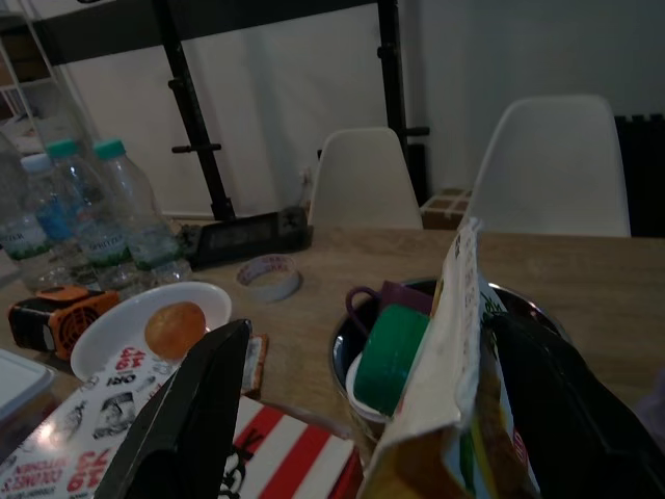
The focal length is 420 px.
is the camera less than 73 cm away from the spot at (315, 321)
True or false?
true
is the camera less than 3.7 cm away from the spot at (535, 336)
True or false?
false
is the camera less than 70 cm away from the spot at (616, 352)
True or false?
true
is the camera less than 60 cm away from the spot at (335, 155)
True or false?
false
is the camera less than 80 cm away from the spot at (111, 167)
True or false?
true
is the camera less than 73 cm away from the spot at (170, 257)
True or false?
true
